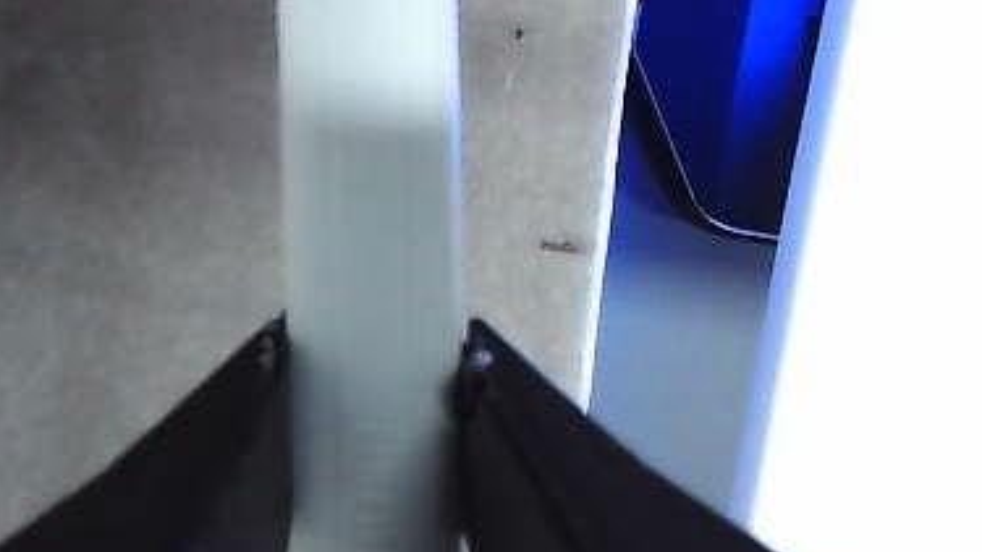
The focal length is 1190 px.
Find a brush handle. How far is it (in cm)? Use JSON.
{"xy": [367, 40], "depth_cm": 11.4}
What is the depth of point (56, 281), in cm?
27.5
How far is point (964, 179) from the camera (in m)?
0.245
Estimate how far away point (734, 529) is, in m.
0.087
